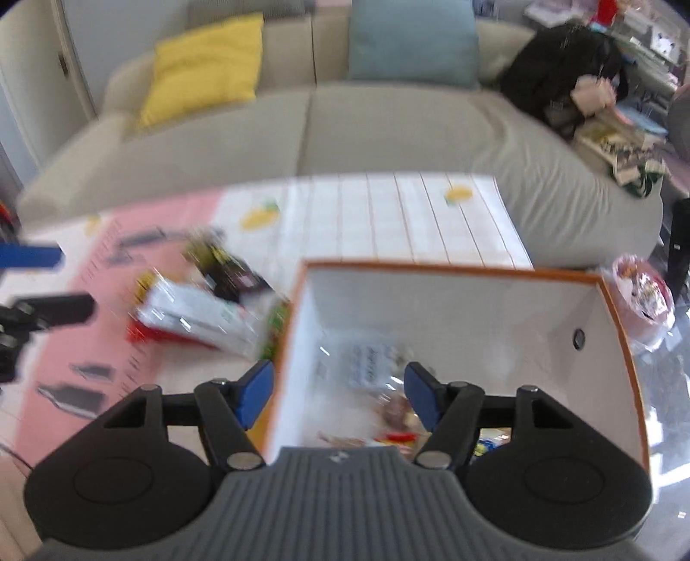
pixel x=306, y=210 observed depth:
50.0 centimetres
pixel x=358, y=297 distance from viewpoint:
30.2 centimetres
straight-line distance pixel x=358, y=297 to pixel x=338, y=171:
35.7 centimetres
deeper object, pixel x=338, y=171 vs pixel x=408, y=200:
Pixel x=338, y=171
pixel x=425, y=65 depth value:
81.0 centimetres
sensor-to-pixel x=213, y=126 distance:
75.0 centimetres
